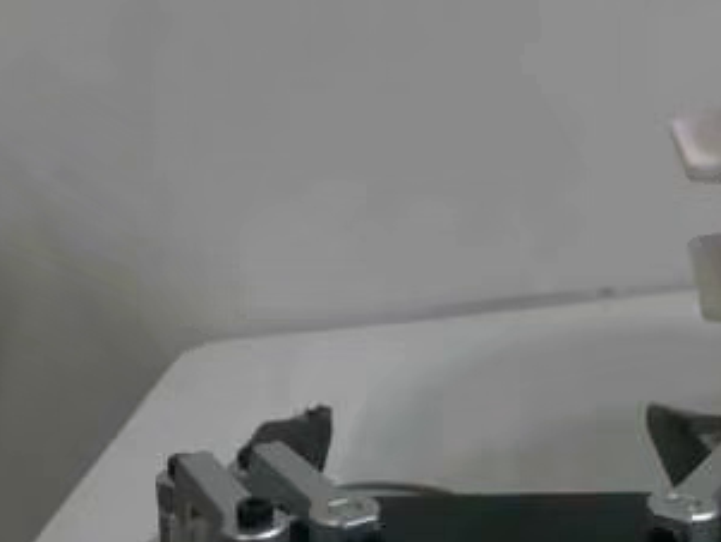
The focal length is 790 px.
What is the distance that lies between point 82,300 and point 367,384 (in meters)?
0.289

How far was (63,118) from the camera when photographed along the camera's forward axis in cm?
65.4

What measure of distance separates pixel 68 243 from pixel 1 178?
0.242ft

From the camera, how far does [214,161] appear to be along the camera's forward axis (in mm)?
647

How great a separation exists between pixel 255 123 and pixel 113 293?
0.665ft

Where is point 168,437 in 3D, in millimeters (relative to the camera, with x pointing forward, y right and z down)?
(555, -128, 112)

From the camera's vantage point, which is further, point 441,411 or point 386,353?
point 386,353

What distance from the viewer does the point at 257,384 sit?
0.603 meters

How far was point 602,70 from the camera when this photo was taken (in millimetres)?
568

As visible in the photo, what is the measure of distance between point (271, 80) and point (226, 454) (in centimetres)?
28.0

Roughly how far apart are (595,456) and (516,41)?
30.6 cm

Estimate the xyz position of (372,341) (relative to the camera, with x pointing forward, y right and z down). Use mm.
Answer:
(632, 11, 56)

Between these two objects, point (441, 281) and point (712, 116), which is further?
point (441, 281)

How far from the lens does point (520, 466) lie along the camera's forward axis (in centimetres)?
44.8

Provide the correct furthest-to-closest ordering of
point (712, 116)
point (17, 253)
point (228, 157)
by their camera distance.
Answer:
point (17, 253), point (228, 157), point (712, 116)

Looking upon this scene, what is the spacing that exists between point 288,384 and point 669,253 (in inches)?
12.47

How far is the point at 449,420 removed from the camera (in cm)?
50.6

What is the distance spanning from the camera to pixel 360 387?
569 millimetres

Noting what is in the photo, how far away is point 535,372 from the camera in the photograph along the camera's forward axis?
540 mm

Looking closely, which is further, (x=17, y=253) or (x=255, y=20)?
(x=17, y=253)

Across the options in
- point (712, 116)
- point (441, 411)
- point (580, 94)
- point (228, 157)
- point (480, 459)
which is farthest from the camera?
point (228, 157)

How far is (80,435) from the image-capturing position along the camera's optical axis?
2.524ft

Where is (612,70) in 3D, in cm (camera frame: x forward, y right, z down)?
(56.7, 18.9, -15.0)
